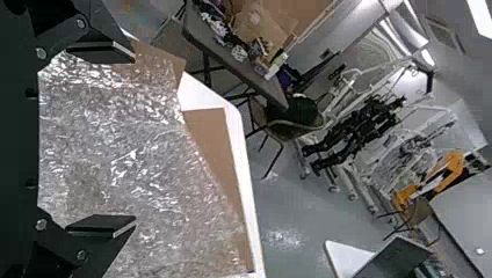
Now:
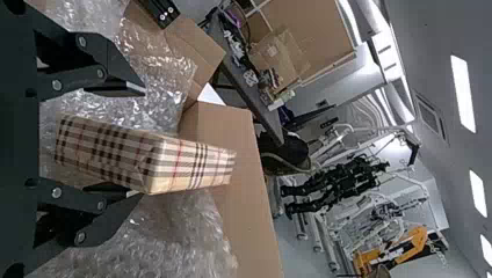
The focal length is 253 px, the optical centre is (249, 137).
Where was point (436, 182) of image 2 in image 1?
[465, 102]
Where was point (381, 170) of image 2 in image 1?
[398, 107]
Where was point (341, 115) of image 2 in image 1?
[348, 60]
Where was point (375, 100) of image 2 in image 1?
[381, 32]
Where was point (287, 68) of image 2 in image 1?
[274, 31]
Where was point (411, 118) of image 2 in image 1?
[424, 42]
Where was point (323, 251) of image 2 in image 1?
[358, 198]
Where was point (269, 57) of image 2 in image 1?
[254, 25]
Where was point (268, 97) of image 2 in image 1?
[262, 67]
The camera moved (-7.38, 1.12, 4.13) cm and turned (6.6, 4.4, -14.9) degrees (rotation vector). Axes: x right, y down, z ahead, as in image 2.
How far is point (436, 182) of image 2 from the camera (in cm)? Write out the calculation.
Match in image 1: (465, 102)
Lens distortion: small
With the camera's turn undone = (465, 102) rotated by (-6.6, -4.4, 14.9) degrees = (432, 183)
Disparity in x = 432 - 436 = -4 px, too small to triangulate
Depth ≈ 597.0 cm
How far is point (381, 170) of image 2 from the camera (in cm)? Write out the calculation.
Match in image 1: (398, 107)
Lens distortion: small
With the camera's turn undone = (398, 107) rotated by (-6.6, -4.4, 14.9) degrees = (372, 172)
Disparity in x = 372 - 381 = -9 px, too small to triangulate
Depth ≈ 284.6 cm
